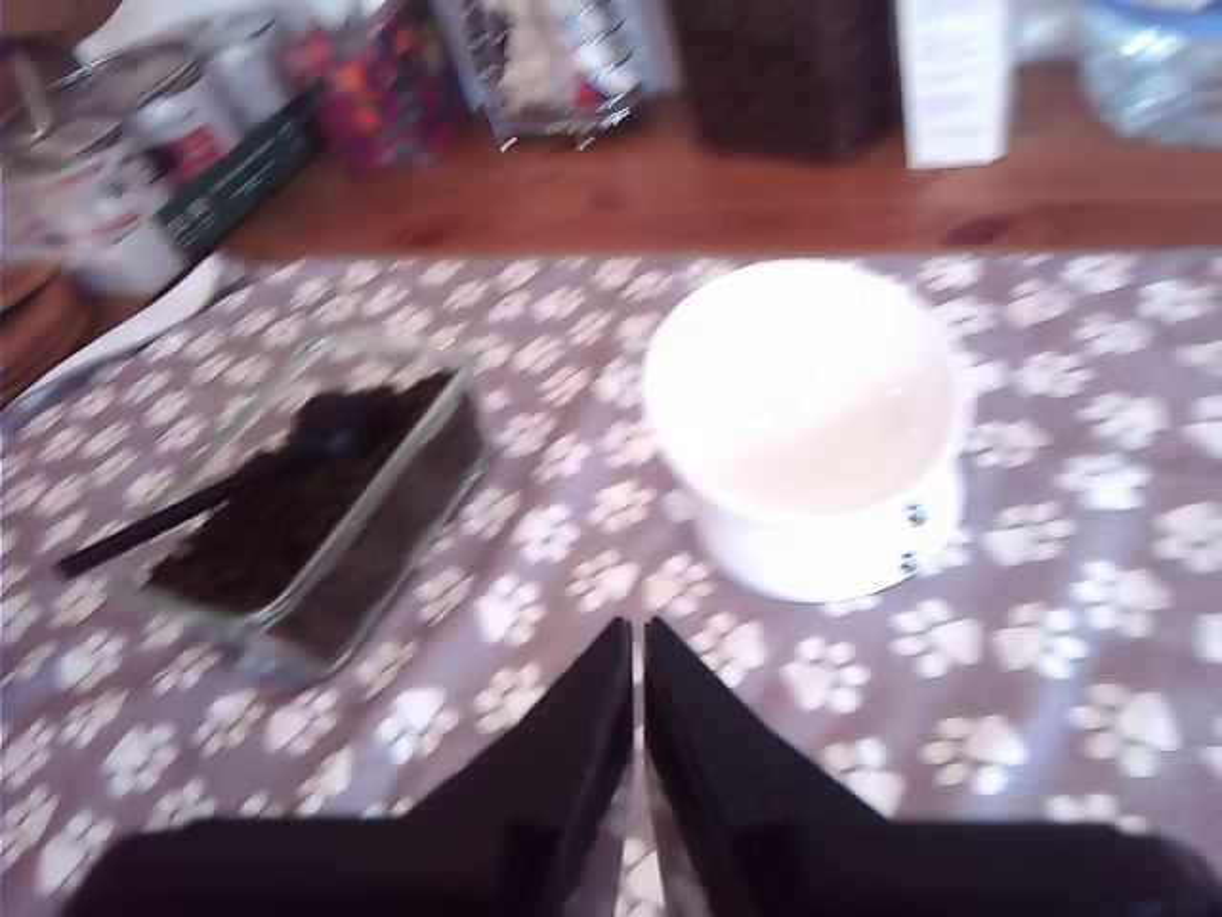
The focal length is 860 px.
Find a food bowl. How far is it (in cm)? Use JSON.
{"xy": [802, 411], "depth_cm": 38.6}
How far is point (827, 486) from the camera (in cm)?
34.6
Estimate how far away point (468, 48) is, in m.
0.745
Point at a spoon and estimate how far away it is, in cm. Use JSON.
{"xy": [212, 501], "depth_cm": 42.4}
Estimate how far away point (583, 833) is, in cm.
8.3
